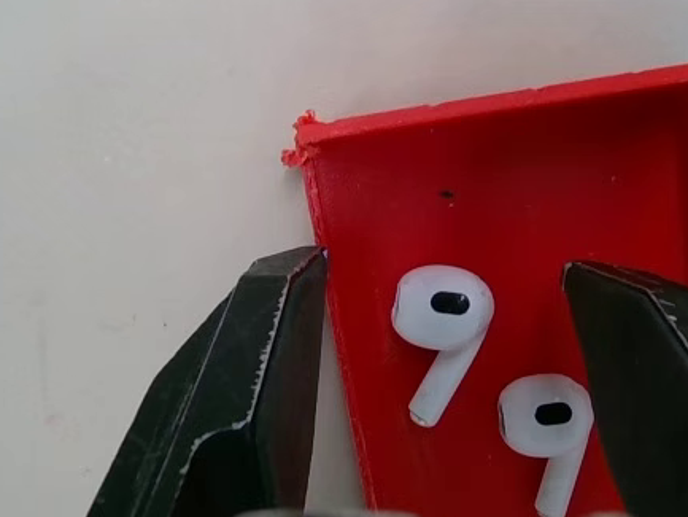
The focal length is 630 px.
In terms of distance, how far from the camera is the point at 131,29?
0.365 ft

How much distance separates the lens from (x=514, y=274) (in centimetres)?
11.4

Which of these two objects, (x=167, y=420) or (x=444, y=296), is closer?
(x=167, y=420)

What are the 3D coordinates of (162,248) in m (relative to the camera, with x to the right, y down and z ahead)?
(-0.032, -0.002, 0.117)

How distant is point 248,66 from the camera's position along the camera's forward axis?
0.111 m

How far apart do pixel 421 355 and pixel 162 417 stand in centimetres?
6.0

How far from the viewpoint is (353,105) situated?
11.0 cm

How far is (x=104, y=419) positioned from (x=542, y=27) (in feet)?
0.353

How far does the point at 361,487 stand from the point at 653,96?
0.296 ft

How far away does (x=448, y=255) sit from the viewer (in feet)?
0.373

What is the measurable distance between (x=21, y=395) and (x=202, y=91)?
0.065 metres

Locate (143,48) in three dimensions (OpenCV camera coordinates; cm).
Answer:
(-3.5, -3.7, 11.2)

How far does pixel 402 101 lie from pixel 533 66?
0.024 metres

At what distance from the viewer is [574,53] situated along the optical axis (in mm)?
107

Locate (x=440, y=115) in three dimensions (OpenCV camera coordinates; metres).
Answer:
(0.013, -0.018, 0.080)

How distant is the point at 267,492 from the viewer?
6.3cm

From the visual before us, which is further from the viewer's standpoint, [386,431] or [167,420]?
[386,431]

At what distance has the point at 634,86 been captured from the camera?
0.255 ft

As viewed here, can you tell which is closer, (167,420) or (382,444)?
(167,420)

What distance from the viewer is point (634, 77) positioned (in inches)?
3.07
